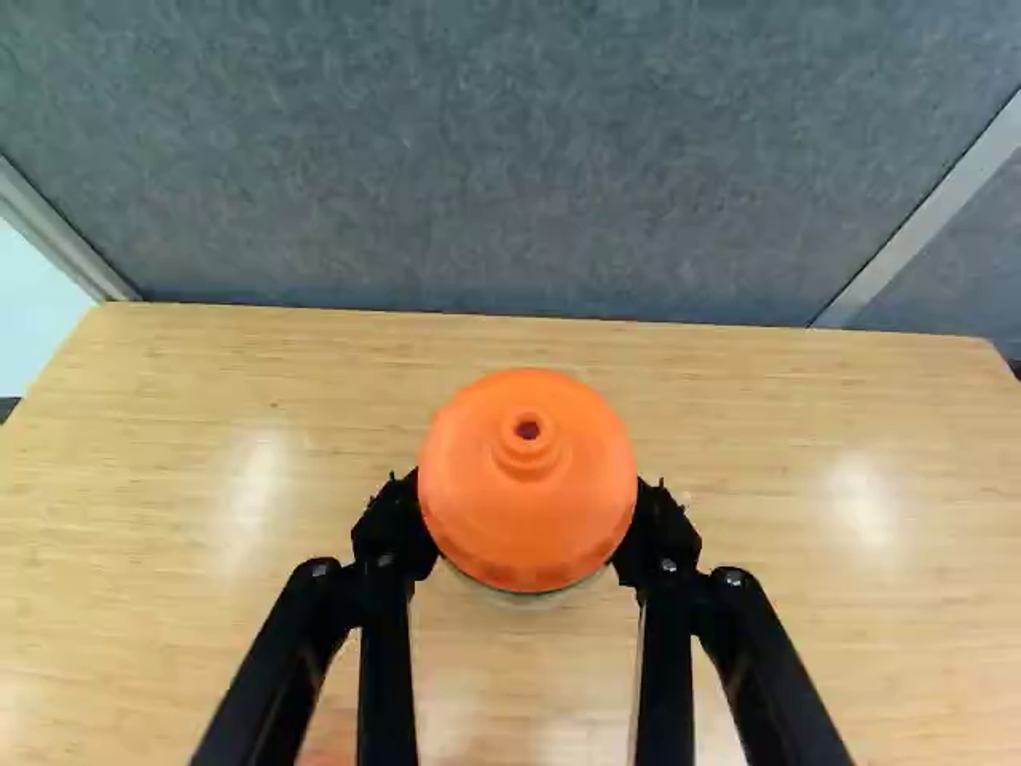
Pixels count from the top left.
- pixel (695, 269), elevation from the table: 6 cm
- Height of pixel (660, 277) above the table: 4 cm
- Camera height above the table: 33 cm
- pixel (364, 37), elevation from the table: 24 cm
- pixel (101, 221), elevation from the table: 10 cm
